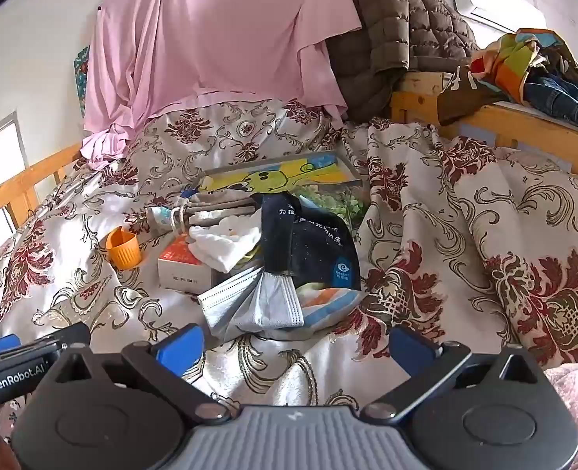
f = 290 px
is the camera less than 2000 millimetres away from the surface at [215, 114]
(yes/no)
yes
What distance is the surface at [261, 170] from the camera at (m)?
0.719 metres
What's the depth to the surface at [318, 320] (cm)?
26.3 centimetres
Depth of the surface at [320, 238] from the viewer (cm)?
32.0 centimetres
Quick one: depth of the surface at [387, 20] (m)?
0.655 metres
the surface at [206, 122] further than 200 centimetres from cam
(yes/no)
no
